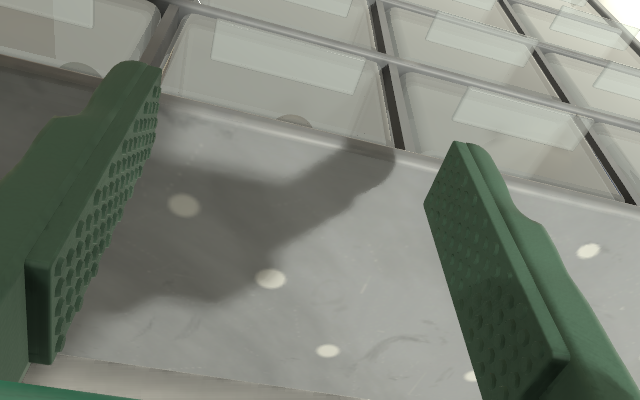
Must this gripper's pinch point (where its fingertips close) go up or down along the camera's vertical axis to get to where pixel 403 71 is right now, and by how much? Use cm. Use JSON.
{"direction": "up", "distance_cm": 4.0}

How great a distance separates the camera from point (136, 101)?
4.40 inches

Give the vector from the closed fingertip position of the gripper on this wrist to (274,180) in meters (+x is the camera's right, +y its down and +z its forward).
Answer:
(-0.012, 0.011, 0.044)

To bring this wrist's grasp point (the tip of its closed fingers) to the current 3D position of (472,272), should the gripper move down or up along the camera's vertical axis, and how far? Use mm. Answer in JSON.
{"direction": "down", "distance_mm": 34}

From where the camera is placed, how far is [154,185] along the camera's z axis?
0.191 m

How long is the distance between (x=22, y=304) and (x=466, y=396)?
0.263 metres

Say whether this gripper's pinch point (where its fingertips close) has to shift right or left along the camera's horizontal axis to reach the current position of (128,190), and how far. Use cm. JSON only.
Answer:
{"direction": "left", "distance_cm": 3.6}

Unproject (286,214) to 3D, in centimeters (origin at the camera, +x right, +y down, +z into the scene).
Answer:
(-1.3, 0.5, 20.0)

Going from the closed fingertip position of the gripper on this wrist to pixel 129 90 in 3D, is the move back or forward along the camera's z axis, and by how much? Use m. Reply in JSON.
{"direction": "back", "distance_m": 0.031}

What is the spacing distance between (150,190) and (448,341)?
0.154 m

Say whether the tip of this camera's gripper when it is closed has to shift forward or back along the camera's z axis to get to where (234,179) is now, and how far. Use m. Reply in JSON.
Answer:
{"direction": "forward", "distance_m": 0.044}

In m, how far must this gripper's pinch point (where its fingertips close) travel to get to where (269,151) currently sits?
0.038

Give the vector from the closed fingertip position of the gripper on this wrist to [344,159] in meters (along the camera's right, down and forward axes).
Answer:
(0.013, 0.004, 0.038)

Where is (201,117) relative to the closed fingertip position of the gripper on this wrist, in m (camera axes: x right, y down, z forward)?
(-0.034, -0.008, 0.027)

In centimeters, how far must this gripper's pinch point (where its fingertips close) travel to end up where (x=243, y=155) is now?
4.3

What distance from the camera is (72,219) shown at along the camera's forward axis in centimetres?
7.9

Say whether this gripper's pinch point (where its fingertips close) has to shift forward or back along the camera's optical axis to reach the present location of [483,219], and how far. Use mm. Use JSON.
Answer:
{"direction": "back", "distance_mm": 30}

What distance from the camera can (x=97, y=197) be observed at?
0.088m

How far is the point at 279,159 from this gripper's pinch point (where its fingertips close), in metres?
0.040
